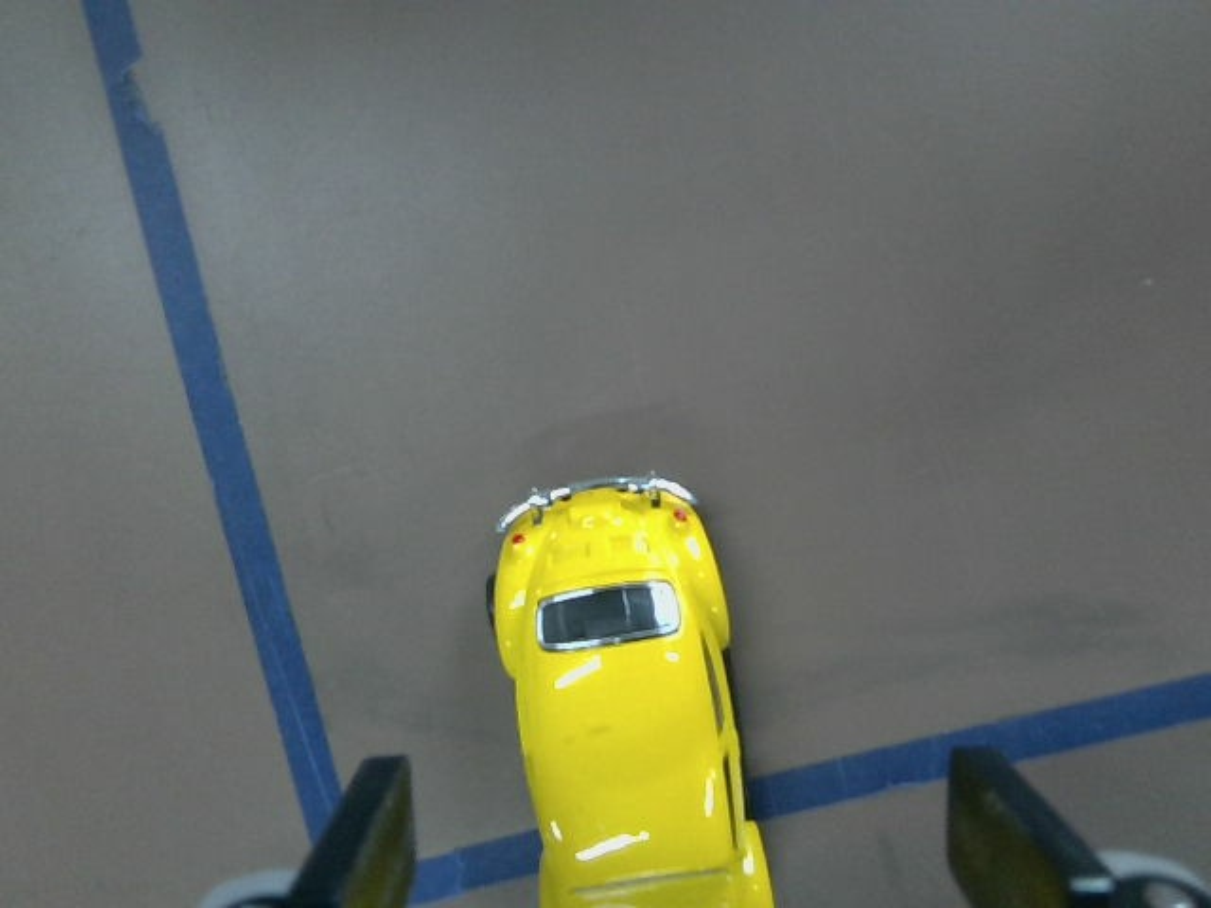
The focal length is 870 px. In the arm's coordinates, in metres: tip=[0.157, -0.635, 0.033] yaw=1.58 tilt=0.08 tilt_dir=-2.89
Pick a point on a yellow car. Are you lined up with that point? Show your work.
Yellow car: at (608, 610)
Going straight down, the gripper lands at: (674, 765)
Error right in the image ≈ -0.012 m
Error up in the image ≈ 0.030 m
Image right, in the arm's axes = (cos(yaw), sin(yaw)) = (cos(1.58), sin(1.58)) = (-0.009, 1.000)
Image up, in the arm's axes = (-sin(yaw), cos(yaw)) = (-1.000, -0.009)
Move = error right × image right + error up × image up = -0.012 × (-0.009, 1.000) + 0.030 × (-1.000, -0.009) = (-0.030, -0.012) m
Target = tip + move = (0.157, -0.635) + (-0.030, -0.012) = (0.127, -0.647) m
Length of the move = √((-0.030)² + (-0.012)²) = 0.032 m
Lined up (within 0.02 m)? 0.032 ≥ 0.02, so no
